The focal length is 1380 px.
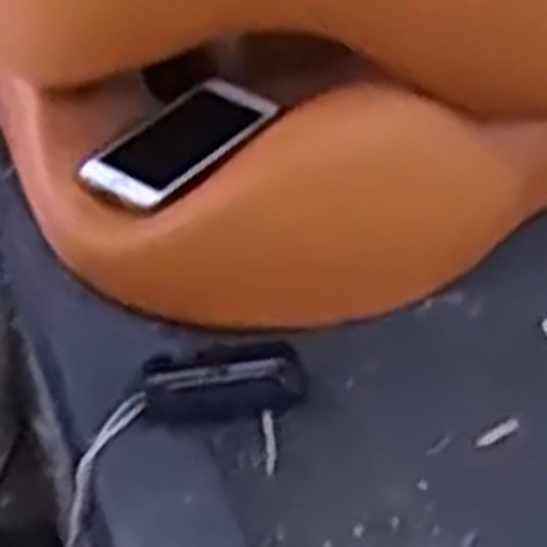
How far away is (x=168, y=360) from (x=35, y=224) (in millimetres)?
204

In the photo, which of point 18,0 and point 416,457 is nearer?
point 416,457

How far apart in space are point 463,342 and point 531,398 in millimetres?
67

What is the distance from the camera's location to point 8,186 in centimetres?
112.5

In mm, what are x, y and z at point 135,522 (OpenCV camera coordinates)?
(-87, 156, 881)

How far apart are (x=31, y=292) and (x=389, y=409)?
1.011 feet

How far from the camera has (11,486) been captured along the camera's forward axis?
1277 millimetres

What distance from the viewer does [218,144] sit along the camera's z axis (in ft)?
3.42

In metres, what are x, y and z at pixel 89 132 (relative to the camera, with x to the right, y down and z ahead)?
(-0.143, -0.109, 1.062)

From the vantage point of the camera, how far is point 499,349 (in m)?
1.00

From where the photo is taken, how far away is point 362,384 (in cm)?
96.1

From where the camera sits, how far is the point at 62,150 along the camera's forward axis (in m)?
1.07

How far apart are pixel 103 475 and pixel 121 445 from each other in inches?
0.90

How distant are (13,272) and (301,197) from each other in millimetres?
287

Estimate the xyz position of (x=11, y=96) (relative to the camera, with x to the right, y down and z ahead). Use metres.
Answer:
(-0.209, -0.141, 1.093)

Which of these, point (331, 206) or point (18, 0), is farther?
point (18, 0)

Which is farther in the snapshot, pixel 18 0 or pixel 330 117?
pixel 18 0

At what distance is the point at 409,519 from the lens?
34.79 inches

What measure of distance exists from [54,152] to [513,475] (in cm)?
42.9

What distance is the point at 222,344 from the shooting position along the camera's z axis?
38.19 inches

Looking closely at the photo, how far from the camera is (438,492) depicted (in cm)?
90.1
